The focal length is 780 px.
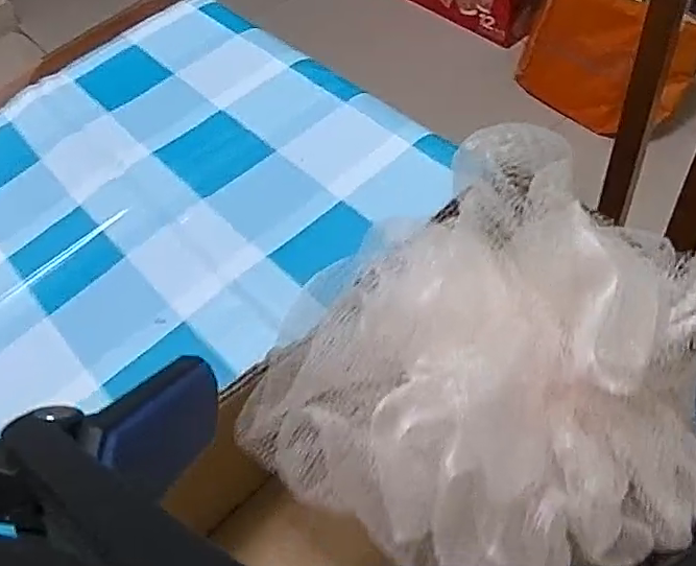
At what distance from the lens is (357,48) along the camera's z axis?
1.688 meters

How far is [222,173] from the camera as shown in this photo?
0.438 m

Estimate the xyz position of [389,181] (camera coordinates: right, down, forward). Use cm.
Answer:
(2.3, -5.6, 42.4)

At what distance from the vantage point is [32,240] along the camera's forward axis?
422 mm

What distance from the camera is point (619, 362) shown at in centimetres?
21.7

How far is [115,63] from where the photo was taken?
0.513 metres

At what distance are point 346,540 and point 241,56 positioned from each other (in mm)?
334

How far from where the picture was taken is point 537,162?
9.05 inches

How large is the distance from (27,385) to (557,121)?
1319mm

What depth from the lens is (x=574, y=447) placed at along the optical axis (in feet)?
0.677

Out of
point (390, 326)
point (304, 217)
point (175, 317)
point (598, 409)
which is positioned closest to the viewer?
point (598, 409)

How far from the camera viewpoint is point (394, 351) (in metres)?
0.234

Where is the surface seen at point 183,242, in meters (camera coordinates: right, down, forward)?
(-0.088, -0.020, 0.410)

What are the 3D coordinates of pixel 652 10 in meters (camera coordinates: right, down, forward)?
(0.248, -0.221, 0.573)

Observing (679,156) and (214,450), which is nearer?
(214,450)

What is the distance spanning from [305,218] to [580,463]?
0.785 ft

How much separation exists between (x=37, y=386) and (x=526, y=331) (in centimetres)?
25.8

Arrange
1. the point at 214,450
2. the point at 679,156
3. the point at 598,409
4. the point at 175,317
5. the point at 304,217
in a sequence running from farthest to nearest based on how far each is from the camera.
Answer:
the point at 679,156 > the point at 304,217 > the point at 175,317 > the point at 214,450 > the point at 598,409

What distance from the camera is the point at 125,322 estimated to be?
1.259 feet

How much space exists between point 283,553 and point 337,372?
0.335ft

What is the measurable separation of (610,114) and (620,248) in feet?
4.249

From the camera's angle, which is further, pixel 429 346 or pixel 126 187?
pixel 126 187

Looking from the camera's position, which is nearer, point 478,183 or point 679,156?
point 478,183
